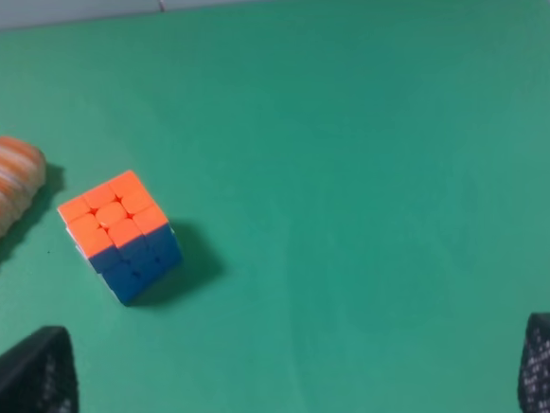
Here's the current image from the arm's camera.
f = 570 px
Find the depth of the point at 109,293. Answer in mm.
408

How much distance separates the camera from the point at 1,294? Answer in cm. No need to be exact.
41

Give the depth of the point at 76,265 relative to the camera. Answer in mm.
425

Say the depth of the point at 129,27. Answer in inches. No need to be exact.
24

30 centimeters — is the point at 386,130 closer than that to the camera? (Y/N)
N

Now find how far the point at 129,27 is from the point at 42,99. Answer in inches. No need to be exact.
5

